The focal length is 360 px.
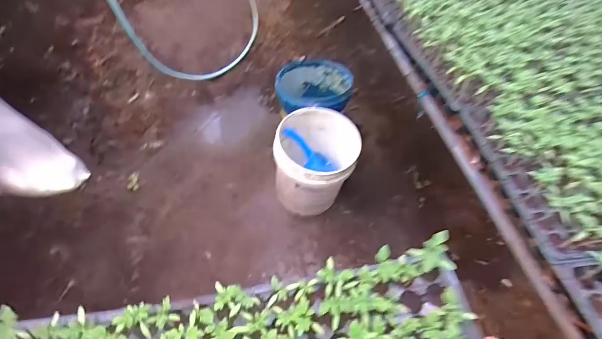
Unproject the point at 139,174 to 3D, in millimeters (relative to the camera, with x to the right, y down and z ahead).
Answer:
(-681, 19, 1520)

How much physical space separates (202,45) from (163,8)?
37.8 cm

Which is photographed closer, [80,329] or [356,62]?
[80,329]

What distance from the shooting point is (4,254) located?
51.28 inches

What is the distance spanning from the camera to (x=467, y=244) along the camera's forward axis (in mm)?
1434

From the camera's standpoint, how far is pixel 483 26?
743 millimetres

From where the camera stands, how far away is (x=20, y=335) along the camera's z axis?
41.5cm

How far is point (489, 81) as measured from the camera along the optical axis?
626 millimetres

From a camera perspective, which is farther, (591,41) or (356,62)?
(356,62)

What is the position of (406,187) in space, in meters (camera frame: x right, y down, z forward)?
(0.482, 0.083, 1.641)

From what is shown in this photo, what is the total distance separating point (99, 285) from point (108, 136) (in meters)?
0.748

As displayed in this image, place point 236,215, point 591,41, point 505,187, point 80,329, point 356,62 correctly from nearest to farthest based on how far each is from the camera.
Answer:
1. point 80,329
2. point 505,187
3. point 591,41
4. point 236,215
5. point 356,62

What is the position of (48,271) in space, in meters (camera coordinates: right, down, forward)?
(-0.849, 0.343, 1.213)

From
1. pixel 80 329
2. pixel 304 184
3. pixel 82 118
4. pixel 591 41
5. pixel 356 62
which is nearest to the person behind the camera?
pixel 80 329

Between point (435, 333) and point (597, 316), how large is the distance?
0.635 ft

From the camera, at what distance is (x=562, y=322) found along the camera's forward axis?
0.480 m

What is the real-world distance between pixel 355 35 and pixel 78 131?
1522 mm

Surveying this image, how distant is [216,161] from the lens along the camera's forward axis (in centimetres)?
150.7

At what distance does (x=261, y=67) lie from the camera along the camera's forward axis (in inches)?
76.98

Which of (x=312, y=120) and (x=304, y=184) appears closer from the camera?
(x=304, y=184)

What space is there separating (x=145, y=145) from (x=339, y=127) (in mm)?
883

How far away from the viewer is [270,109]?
5.833 feet

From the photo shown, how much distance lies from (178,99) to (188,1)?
67.3 cm
